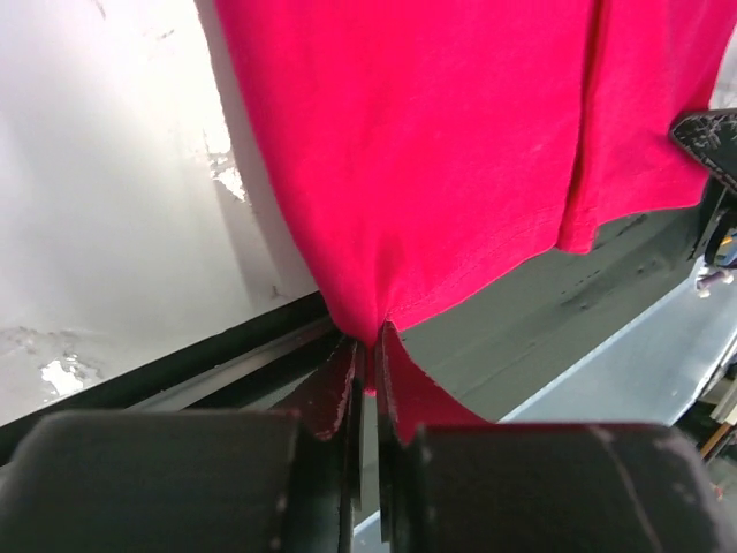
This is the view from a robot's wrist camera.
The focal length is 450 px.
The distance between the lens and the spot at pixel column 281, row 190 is 0.110 meters.
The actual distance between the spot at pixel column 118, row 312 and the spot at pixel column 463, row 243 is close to 0.106 meters.
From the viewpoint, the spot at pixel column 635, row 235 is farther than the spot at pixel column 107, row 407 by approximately 0.146 meters.
